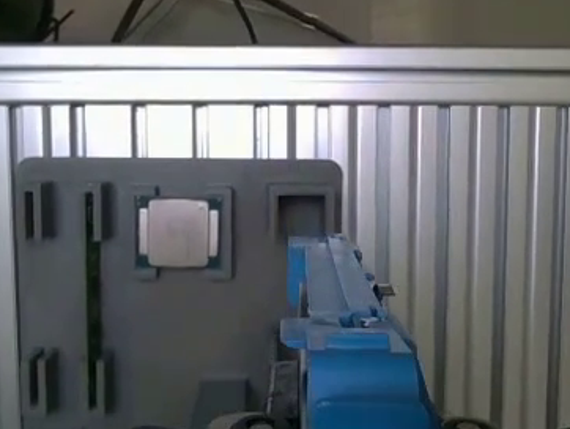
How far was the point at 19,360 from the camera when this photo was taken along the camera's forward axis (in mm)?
410

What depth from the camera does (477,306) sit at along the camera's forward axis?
1.380ft

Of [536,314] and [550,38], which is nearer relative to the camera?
[536,314]

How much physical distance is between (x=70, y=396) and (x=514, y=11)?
43.08 inches

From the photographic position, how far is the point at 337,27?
46.04 inches

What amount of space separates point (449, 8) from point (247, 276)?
949 millimetres

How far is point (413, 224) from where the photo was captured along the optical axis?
418 millimetres

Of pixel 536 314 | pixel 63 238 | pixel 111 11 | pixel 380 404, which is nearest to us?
pixel 380 404

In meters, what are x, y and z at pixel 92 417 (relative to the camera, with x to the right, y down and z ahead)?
(-0.123, 0.129, 0.401)

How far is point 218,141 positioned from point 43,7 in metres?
0.907

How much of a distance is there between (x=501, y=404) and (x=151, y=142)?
0.961 ft

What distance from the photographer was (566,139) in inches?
16.51

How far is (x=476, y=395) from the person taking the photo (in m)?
0.424

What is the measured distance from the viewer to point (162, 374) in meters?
0.405

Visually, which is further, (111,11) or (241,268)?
(111,11)

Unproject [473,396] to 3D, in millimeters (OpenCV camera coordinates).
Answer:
(127, 123, 425)

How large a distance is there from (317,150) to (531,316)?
0.185m

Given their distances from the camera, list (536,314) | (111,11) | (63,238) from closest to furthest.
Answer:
(63,238) → (536,314) → (111,11)

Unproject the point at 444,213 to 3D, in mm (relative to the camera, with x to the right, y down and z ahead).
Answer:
(107, -1, 420)

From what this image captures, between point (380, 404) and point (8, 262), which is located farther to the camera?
point (8, 262)

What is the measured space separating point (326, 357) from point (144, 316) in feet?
0.999

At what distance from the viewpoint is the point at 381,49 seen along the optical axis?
0.403 metres

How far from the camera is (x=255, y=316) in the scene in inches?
15.85
